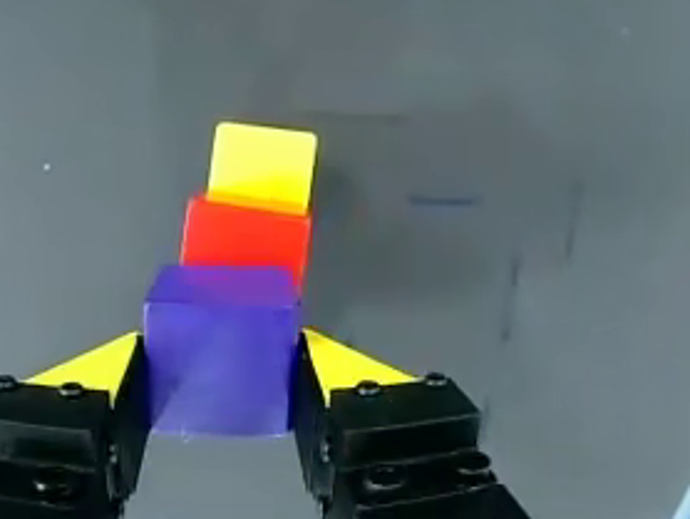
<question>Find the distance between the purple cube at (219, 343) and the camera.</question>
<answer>~9.4 cm</answer>
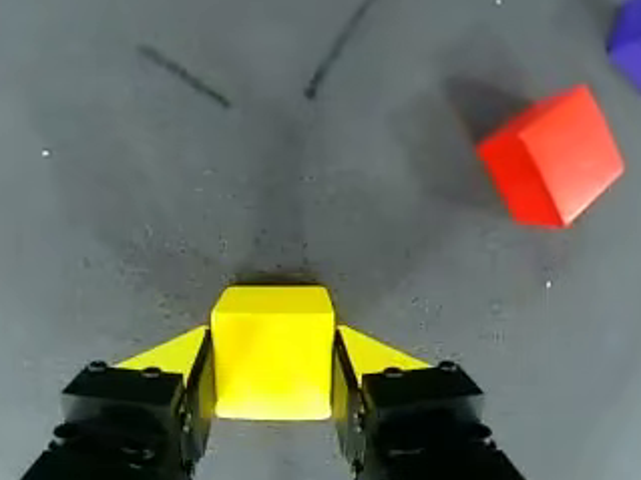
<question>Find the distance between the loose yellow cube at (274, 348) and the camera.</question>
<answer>~10.1 cm</answer>
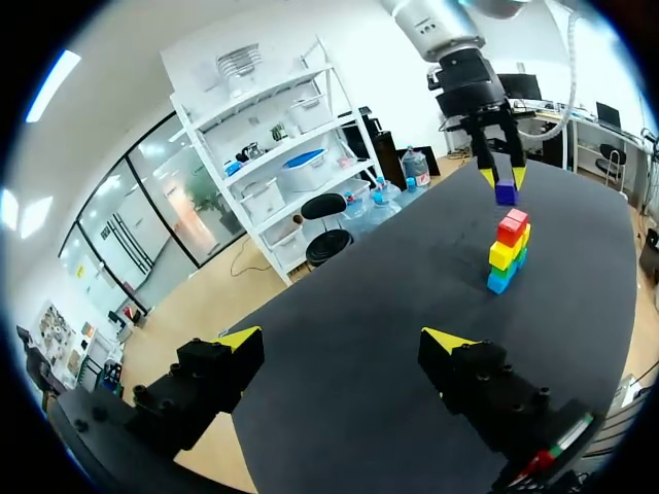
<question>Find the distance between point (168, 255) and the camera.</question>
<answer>~258.4 cm</answer>
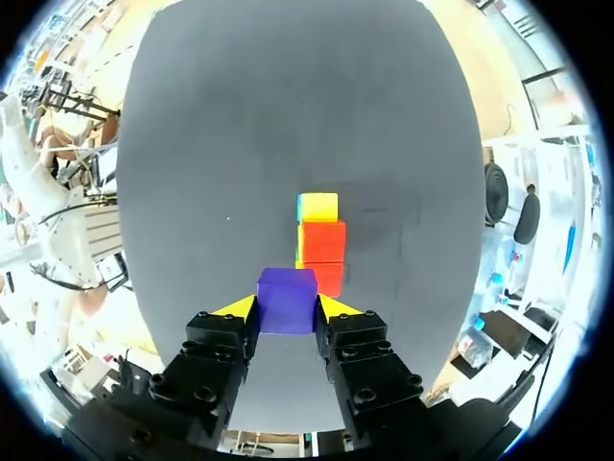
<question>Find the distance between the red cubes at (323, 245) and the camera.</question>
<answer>~14.5 cm</answer>
